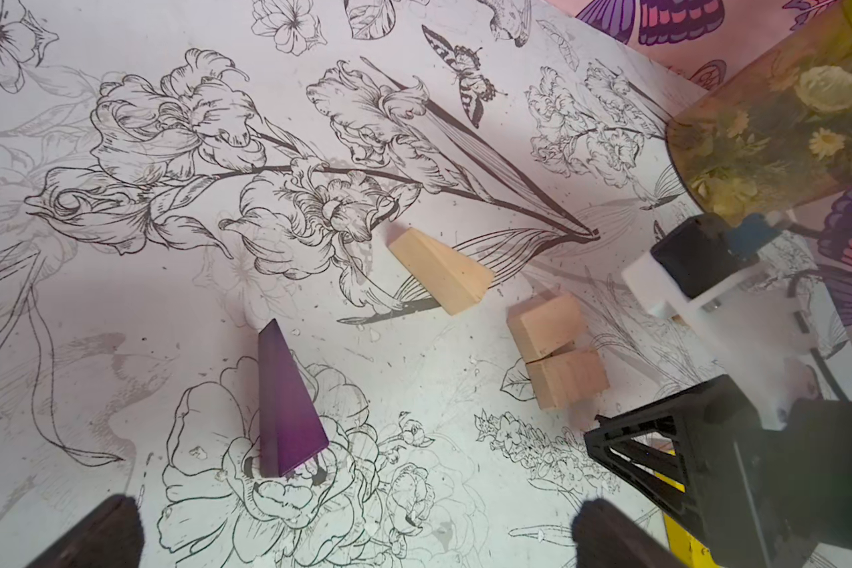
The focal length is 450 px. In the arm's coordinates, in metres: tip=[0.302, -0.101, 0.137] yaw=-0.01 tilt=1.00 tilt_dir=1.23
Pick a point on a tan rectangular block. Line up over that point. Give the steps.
Tan rectangular block: at (549, 324)
Spot straight below the gripper: (229, 512)
Gap right in the image ≈ 0.201 m
Gap up in the image ≈ 0.106 m
Image right, in the arm's axes = (cos(yaw), sin(yaw)) = (cos(-0.01), sin(-0.01)) = (1.000, -0.010)
Image up, in the arm's axes = (-sin(yaw), cos(yaw)) = (0.010, 1.000)
Move = gap right × image right + gap up × image up = 0.201 × (1.000, -0.010) + 0.106 × (0.010, 1.000) = (0.202, 0.104) m
New position = tip + move = (0.302, -0.101) + (0.202, 0.104) = (0.504, 0.003) m
Distance to move = √(0.202² + 0.104²) = 0.227 m
Lined up before moving (within 0.02 m)? 0.227 ≥ 0.02, so no
